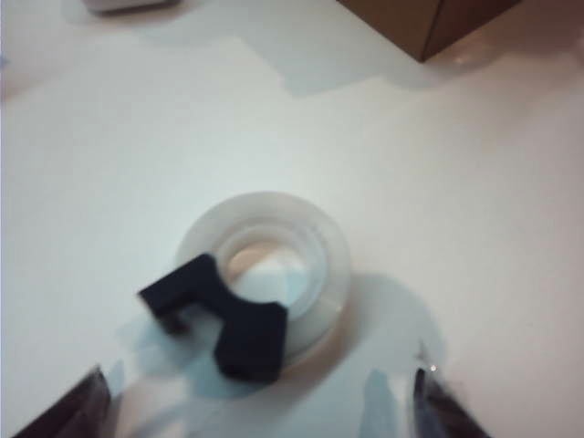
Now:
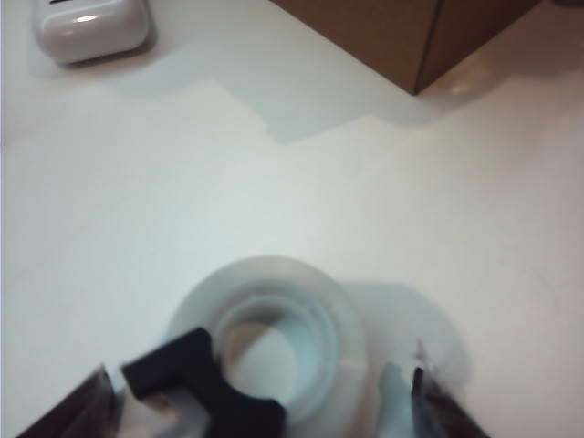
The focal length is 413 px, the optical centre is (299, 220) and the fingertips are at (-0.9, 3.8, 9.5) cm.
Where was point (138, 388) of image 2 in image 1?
[155, 306]
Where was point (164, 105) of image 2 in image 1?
[189, 56]
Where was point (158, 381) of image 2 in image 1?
[172, 300]
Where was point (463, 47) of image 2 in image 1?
[465, 24]
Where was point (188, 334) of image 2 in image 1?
[195, 259]
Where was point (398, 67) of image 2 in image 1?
[407, 35]
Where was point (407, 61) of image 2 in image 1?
[416, 30]
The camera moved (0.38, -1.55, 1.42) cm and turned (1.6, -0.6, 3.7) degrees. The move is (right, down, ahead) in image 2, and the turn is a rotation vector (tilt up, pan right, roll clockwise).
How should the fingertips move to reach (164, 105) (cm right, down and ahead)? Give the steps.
In image 1: (189, 56)
Lens distortion: small
With the camera's turn undone = (189, 56) rotated by (-1.6, 0.6, -3.7) degrees = (185, 77)
Disparity in y = 77 − 105 = -28 px
Pixels from centre = 77 − 220 = -143 px
Depth = (focal length × move down − pixels from centre × move ahead) ÷ disparity = (413 × (-1.55) − (-143) × 1.42) ÷ (-28) = (-640.15 − (-203.06)) ÷ (-28) = -437.09 ÷ (-28) = 15.6 cm
Right of the camera = (x − centre x) × depth ÷ focal length = (164 − 299) × 15.6 ÷ 413 = -5.1 cm
Down from the camera = (y − centre y) × depth ÷ focal length = (105 − 220) × 15.6 ÷ 413 = -4.3 cm
Offset = (right, down, depth) − fingertips = (-5.1, -4.3, 15.6) − (-0.9, 3.8, 9.5) = (-4.2, -8.1, 6.1) cm
Is that point where the fingertips would close? no
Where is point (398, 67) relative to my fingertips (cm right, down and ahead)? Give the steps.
In image 1: (407, 35)
Lens distortion: small
With the camera's turn undone = (407, 35) rotated by (-1.6, 0.6, -3.7) degrees = (399, 42)
Disparity in y = 42 − 67 = -25 px
Pixels from centre = 42 − 220 = -178 px
Depth = (focal length × move down − pixels from centre × move ahead) ÷ disparity = (413 × (-1.55) − (-178) × 1.42) ÷ (-25) = (-640.15 − (-252.76)) ÷ (-25) = -387.39 ÷ (-25) = 15.5 cm
Right of the camera = (x − centre x) × depth ÷ focal length = (398 − 299) × 15.5 ÷ 413 = 3.7 cm
Down from the camera = (y − centre y) × depth ÷ focal length = (67 − 220) × 15.5 ÷ 413 = -5.7 cm
Offset = (right, down, depth) − fingertips = (3.7, -5.7, 15.5) − (-0.9, 3.8, 9.5) = (4.6, -9.5, 6.0) cm
Is that point where the fingertips would close? no
